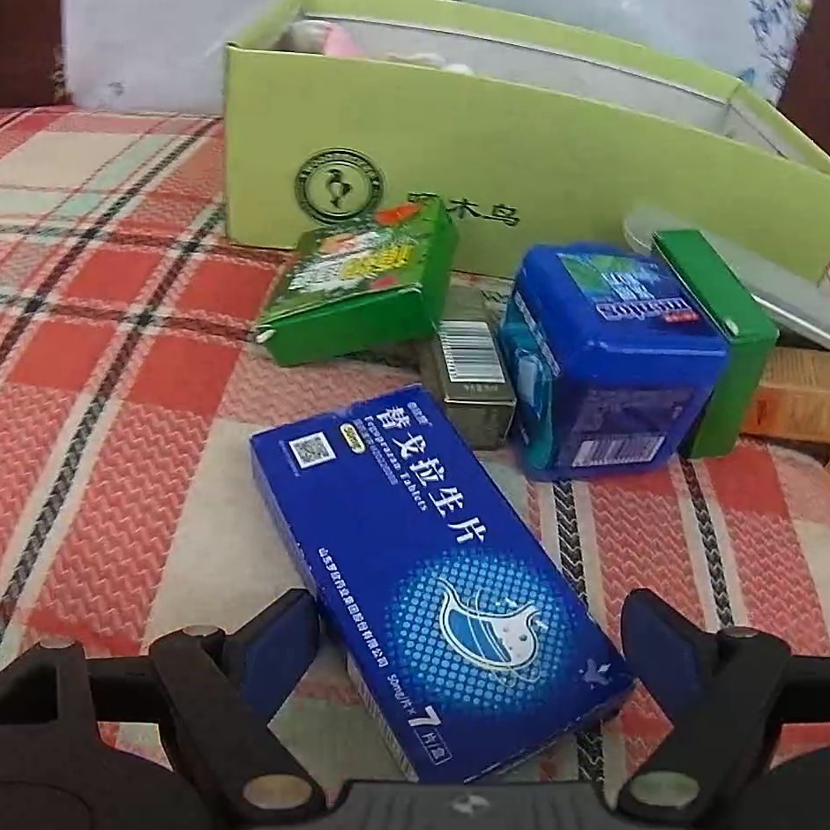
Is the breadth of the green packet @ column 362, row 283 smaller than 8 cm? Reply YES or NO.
YES
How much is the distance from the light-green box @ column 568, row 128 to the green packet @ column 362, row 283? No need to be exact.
10 cm
